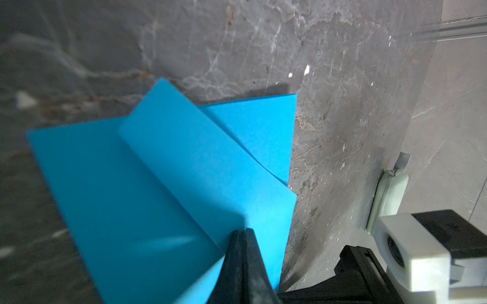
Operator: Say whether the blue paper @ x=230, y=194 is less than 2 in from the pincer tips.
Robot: Yes.
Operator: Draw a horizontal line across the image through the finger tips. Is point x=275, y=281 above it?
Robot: No.
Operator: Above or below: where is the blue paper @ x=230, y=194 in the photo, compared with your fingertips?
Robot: Above.
